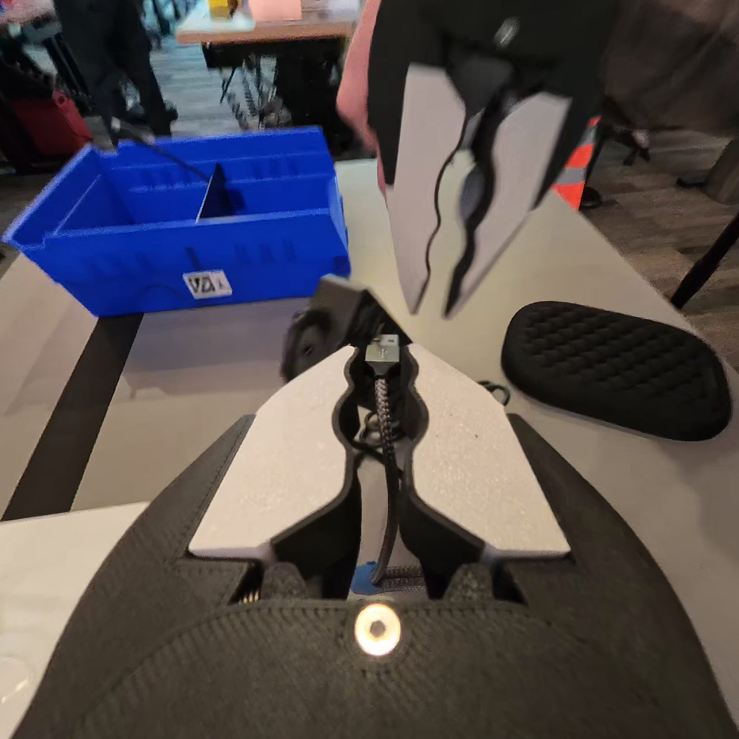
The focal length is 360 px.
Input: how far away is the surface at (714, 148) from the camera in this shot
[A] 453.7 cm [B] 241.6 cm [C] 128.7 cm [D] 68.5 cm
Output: B
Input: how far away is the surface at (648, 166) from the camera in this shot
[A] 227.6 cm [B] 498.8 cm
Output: A
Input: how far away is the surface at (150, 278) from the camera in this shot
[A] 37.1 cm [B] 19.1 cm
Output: A
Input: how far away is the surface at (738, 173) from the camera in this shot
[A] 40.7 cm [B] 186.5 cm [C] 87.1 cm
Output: B
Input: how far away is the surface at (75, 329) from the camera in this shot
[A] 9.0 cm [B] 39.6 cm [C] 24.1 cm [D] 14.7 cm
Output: B
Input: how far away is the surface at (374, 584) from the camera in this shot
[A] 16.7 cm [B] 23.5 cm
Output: A
